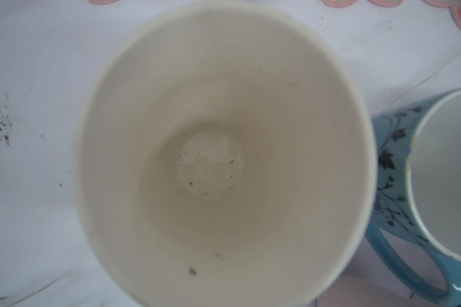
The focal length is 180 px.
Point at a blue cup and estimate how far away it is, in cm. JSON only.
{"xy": [414, 220], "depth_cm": 8.7}
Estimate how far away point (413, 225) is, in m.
0.090
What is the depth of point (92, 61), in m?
0.184
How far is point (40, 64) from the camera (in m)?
0.181
